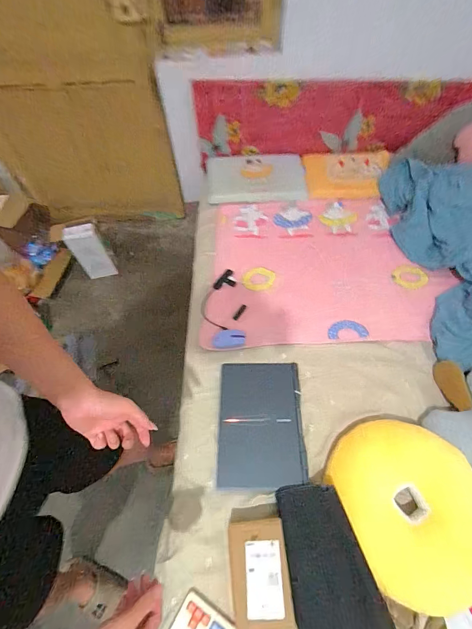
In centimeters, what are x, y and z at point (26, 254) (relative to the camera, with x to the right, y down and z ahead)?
(-112.2, -32.1, 163.4)

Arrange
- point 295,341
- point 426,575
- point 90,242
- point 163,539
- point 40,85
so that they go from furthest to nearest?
point 90,242
point 40,85
point 295,341
point 163,539
point 426,575

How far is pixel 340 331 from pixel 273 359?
25.9cm

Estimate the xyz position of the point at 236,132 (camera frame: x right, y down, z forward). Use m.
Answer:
(0.005, -0.822, 1.356)

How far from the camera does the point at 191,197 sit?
1.726 m

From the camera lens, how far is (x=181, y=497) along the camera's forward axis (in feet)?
2.721

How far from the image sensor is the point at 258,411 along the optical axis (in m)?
0.920

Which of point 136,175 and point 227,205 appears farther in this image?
point 136,175

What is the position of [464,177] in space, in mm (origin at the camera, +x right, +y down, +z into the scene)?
(864, -515, 1121)

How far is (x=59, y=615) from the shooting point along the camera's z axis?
3.090 ft

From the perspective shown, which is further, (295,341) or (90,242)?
(90,242)

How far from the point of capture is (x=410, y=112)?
1.298 metres

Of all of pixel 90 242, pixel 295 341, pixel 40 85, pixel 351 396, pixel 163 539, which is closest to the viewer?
pixel 163 539

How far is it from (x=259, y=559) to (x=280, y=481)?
0.593ft

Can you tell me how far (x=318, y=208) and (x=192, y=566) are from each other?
133.3 cm

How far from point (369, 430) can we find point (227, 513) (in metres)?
0.442

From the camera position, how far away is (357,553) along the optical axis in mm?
711

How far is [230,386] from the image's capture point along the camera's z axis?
0.975 metres

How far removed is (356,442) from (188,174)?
1.460 m

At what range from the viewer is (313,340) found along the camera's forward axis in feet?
3.407

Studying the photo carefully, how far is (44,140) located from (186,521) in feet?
5.694

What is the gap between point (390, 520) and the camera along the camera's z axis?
0.734 m

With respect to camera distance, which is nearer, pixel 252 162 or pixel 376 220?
pixel 376 220
